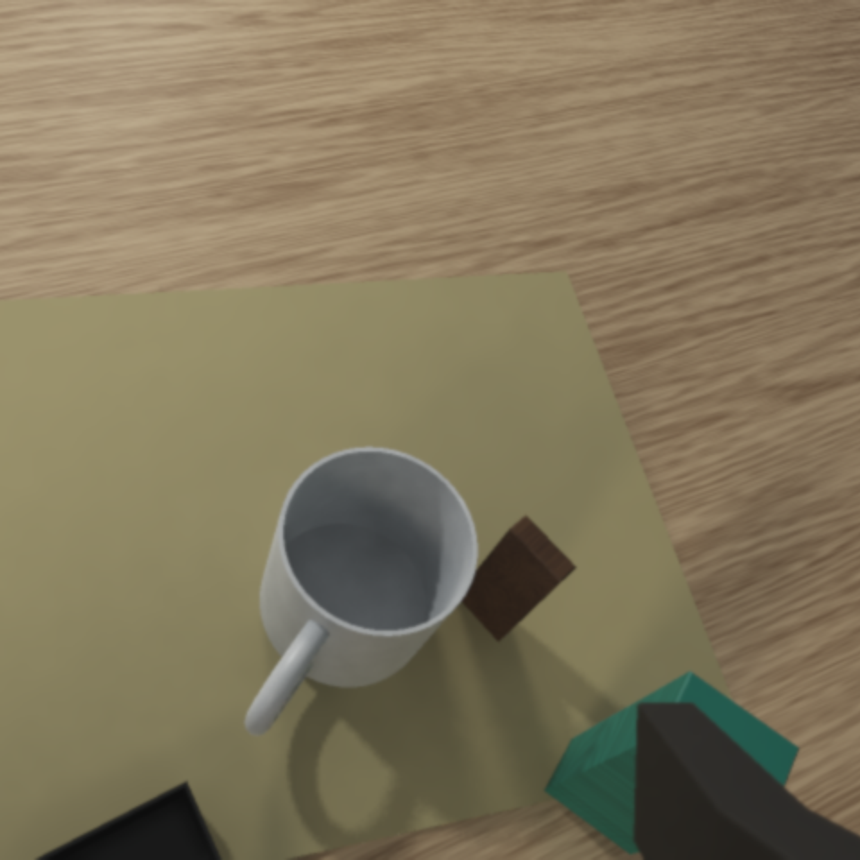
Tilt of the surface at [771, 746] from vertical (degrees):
90 degrees
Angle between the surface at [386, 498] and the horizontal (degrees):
90 degrees
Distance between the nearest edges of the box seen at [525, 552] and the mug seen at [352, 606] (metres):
0.013 m
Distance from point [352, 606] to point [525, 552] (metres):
0.093 m
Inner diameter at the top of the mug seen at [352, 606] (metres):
0.077 m
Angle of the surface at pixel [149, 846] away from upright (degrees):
90 degrees
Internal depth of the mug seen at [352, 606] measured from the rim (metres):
0.073 m
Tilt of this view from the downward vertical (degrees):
33 degrees
